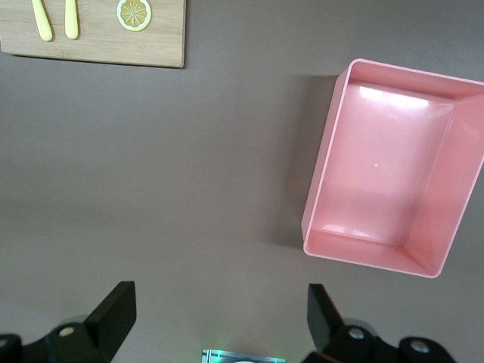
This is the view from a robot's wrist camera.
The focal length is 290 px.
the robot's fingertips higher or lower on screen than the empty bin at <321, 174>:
Lower.
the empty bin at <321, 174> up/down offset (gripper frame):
Up: 37 millimetres.
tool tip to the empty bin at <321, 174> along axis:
319 millimetres.
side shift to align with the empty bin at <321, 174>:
Right: 141 millimetres.
